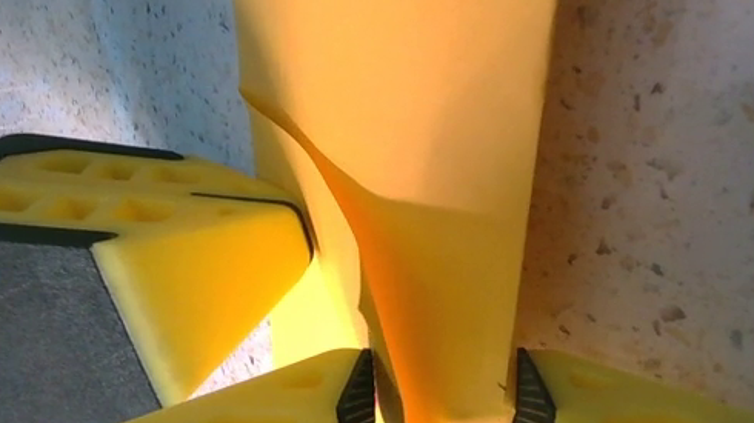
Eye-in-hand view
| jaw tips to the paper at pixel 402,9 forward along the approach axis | 1 inch |
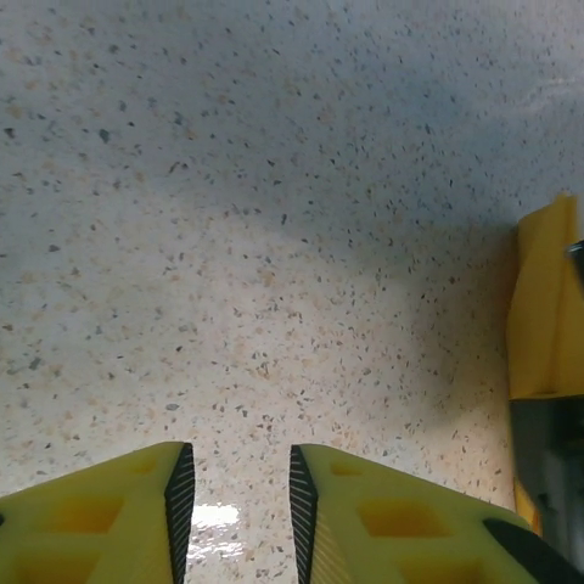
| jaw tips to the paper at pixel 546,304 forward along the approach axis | 5 inches |
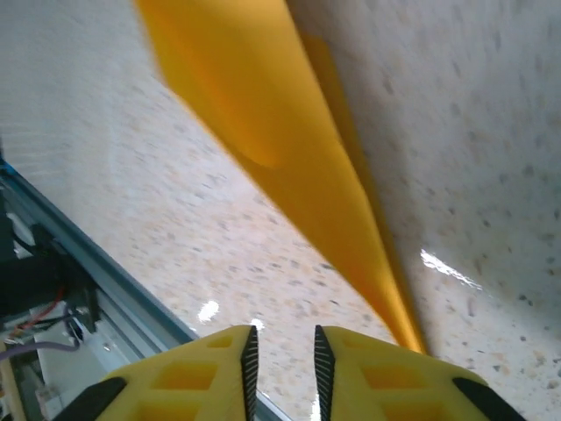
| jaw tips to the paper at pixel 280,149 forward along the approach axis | 3 inches |
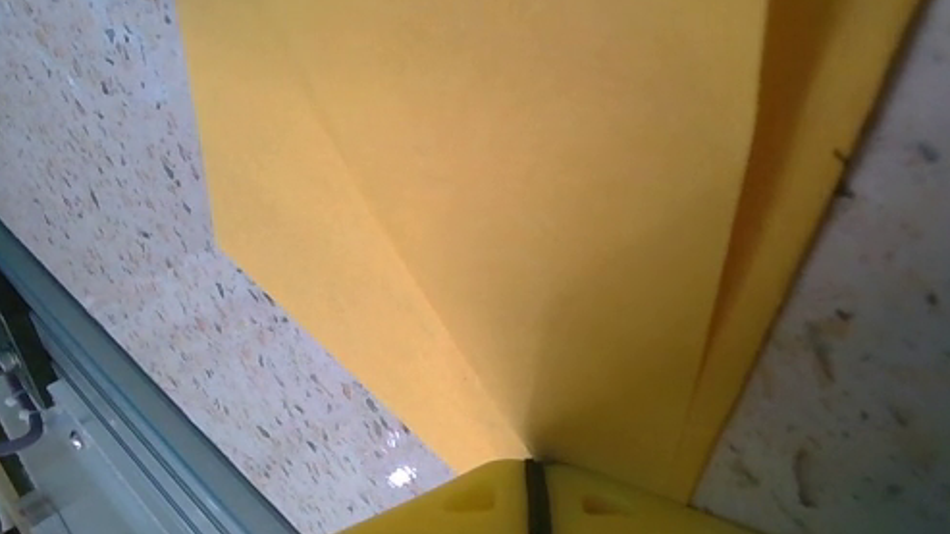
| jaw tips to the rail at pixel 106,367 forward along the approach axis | 6 inches |
